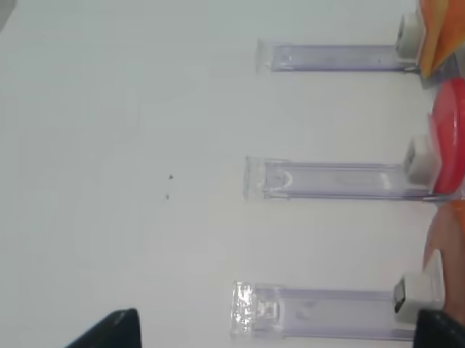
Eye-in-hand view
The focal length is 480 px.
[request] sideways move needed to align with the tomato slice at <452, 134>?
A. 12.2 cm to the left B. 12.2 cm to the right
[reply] B
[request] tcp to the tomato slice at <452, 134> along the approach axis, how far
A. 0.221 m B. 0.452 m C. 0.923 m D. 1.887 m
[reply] A
